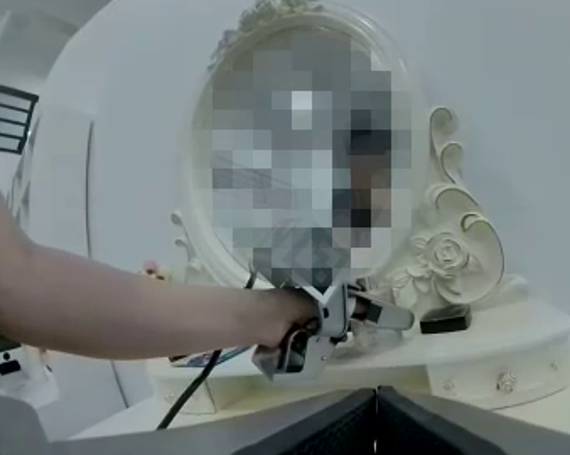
camera depth of the spot at column 424, row 371 (cm): 23.2
shallower of the spot at column 521, row 66 and the spot at column 334, row 39: spot at column 521, row 66
the spot at column 166, row 203 depth from viewpoint (cm): 68.5
distance from camera to the spot at column 513, row 155 (cm): 28.7
